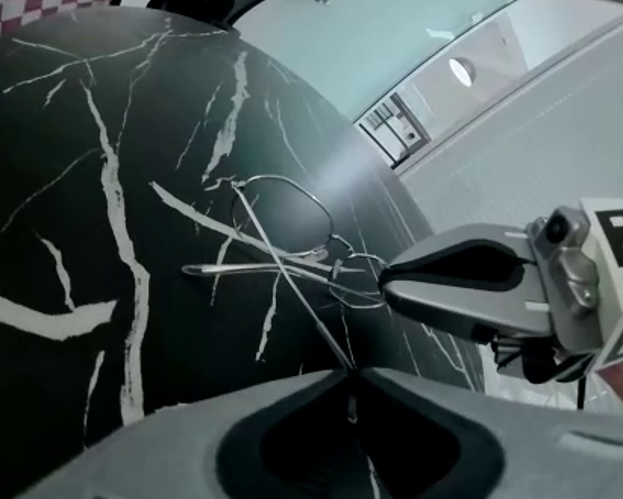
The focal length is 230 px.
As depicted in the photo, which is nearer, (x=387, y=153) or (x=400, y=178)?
(x=400, y=178)

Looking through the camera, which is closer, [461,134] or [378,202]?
[378,202]

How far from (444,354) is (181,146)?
332mm

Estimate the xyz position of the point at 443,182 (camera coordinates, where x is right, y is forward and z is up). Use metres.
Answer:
(0.462, 0.715, 0.246)

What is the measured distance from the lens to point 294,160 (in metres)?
0.245

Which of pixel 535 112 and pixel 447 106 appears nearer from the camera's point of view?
pixel 535 112

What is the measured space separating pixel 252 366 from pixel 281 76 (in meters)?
0.507

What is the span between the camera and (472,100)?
6.559 ft

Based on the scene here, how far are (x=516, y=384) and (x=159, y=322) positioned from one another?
2.040 feet

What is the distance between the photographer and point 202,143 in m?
0.162

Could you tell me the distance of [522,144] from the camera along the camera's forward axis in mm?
509

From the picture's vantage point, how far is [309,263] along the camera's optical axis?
17.1cm

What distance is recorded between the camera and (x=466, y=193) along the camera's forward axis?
62.8 centimetres

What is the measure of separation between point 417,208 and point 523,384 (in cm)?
51.4

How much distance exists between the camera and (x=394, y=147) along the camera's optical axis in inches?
80.45

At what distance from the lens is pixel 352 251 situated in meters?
0.222

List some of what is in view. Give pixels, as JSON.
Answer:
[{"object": "black marble table", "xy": [6, 225]}, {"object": "glasses", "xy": [293, 241]}]

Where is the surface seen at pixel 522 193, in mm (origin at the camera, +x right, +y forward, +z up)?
(586, 475, 170)
